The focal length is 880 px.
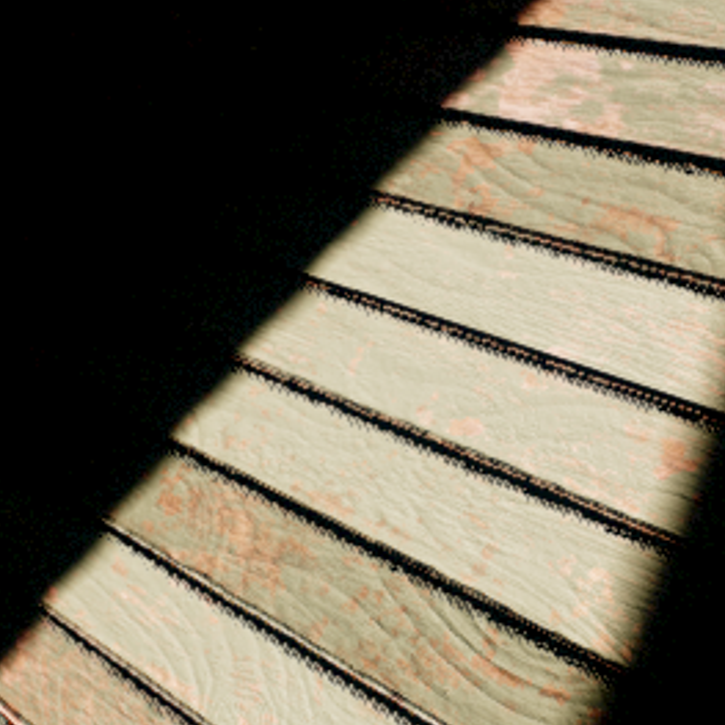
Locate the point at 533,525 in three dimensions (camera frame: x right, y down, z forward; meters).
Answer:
(0.29, 0.27, 1.46)

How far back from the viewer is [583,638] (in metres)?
1.34

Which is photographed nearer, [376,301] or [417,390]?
[417,390]

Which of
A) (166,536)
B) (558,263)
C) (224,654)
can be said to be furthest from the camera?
(166,536)

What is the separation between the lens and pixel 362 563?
1623 mm

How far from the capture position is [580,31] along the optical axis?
172 cm

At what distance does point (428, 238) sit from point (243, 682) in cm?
91

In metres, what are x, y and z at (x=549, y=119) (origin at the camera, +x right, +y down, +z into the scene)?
(0.37, -0.48, 1.69)

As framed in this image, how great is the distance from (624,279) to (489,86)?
1.81ft

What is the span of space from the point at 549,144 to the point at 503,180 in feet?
0.38

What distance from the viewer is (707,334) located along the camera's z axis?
4.56ft

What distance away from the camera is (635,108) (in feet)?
5.24

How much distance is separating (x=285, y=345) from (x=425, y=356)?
335mm

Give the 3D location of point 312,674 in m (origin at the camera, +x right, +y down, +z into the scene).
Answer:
(-0.08, 0.55, 1.61)

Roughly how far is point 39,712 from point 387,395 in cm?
96

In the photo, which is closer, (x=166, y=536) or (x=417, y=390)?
(x=417, y=390)

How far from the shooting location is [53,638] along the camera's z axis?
198cm

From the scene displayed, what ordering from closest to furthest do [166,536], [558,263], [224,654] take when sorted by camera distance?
[558,263] → [224,654] → [166,536]

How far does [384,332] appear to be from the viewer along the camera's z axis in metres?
1.76

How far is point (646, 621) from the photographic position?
1298 millimetres

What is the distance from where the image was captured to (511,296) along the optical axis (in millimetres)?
1618

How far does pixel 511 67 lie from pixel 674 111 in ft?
1.27
